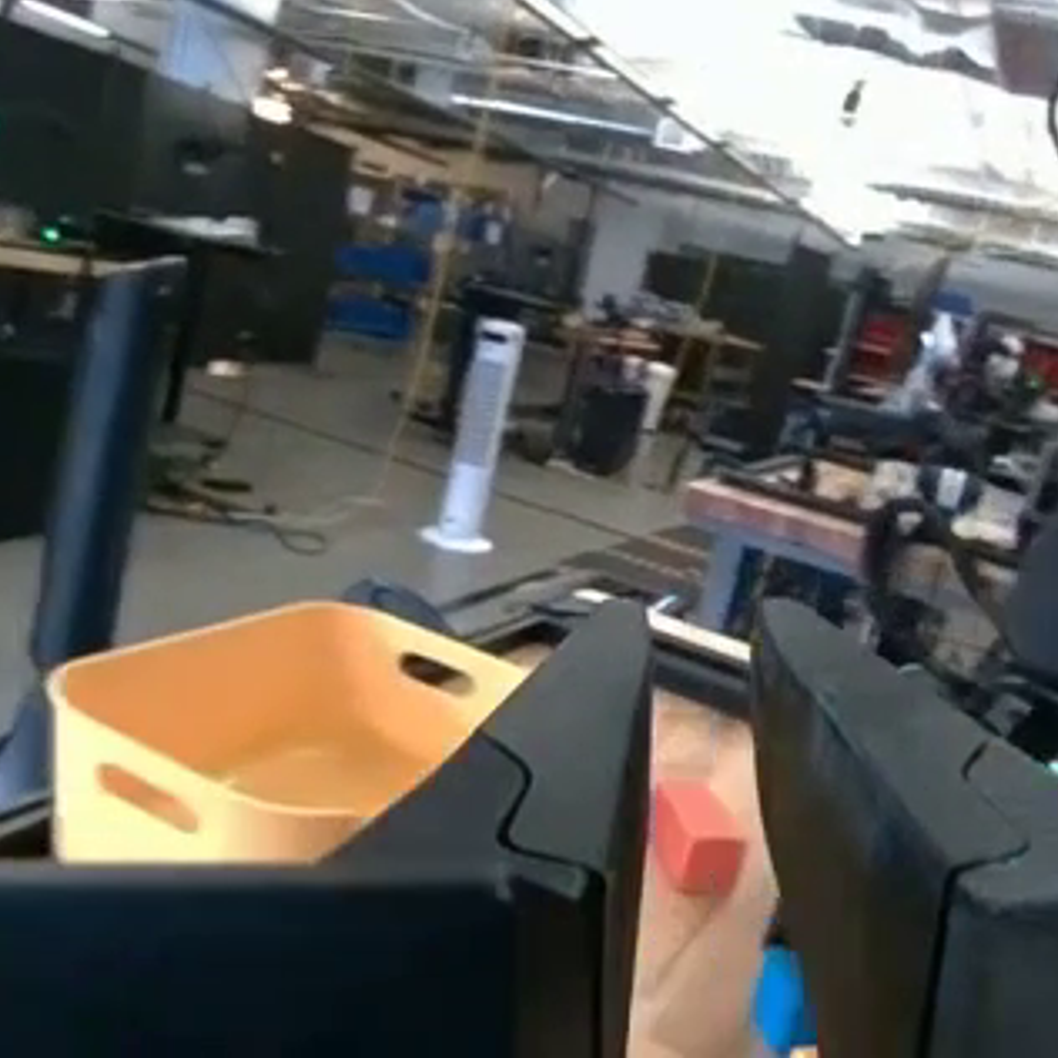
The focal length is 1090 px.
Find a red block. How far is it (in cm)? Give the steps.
Location: (694, 835)
Edge pixels: (698, 781), (698, 892)
Apparent span = 892 - 781 = 111 px
Actual span ≈ 5.8 cm
Depth = focal length · actual span / apparent span = 1090 · 5.8 / 111 = 57.0 cm
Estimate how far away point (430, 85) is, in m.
5.534
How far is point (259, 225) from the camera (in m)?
4.809
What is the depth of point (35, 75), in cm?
369.7
